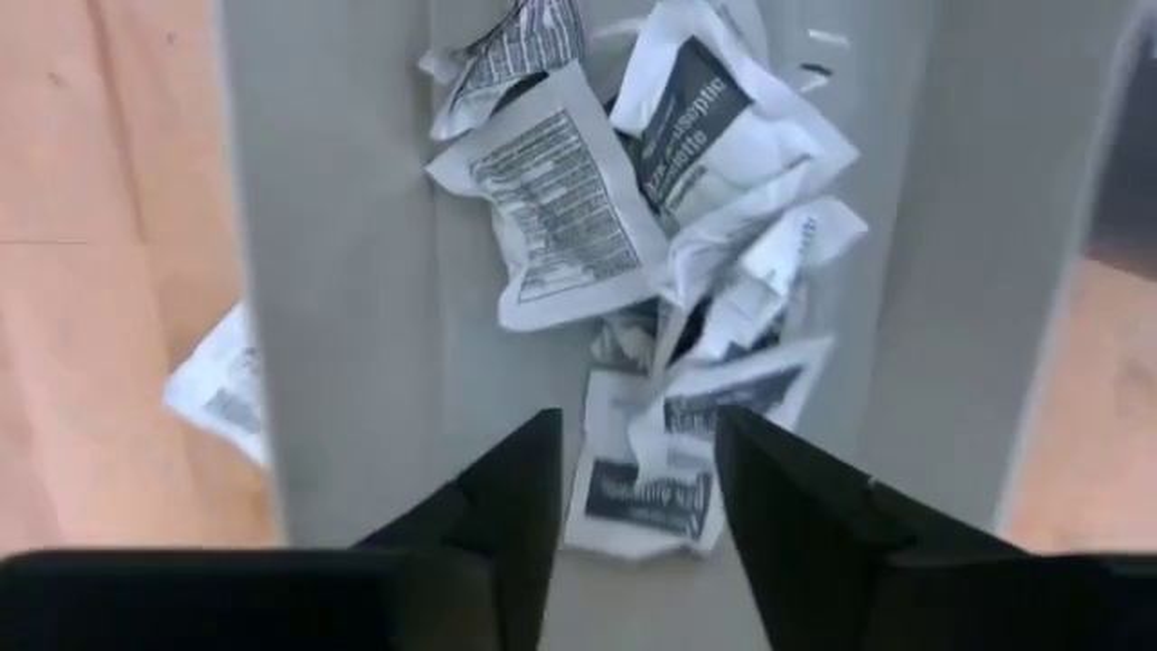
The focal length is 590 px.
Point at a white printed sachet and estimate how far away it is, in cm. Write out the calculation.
Position in the image: (545, 163)
Opposite edges: (501, 111), (598, 313)
Span in the image = sqrt((598 - 501)^2 + (313 - 111)^2) = 224 px
Physical span: about 5.6 cm
Distance = focal length * physical span / span in the image = 590 * 5.6 / 224 = 14.8 cm
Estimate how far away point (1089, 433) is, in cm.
17.0
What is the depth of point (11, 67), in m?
0.147
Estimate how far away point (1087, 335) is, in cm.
16.2
